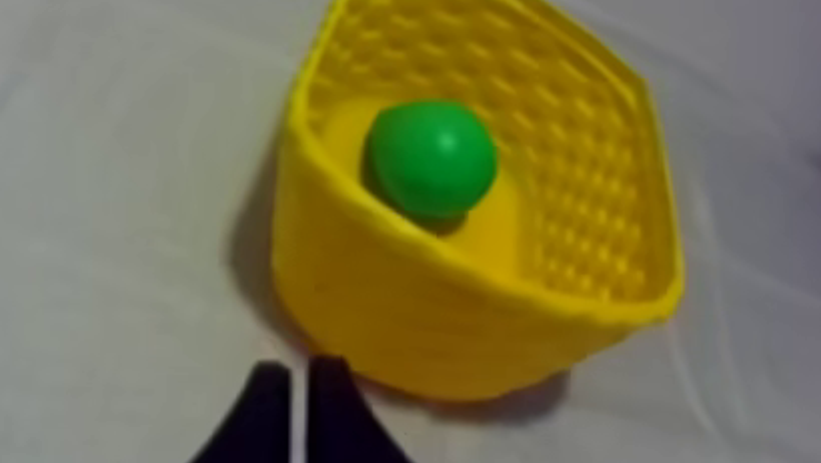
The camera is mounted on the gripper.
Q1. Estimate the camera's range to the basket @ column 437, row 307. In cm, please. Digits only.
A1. 27

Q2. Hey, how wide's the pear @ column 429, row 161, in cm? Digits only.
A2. 6

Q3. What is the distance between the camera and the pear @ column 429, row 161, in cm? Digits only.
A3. 36

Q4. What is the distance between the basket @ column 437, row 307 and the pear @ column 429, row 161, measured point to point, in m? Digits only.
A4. 0.11

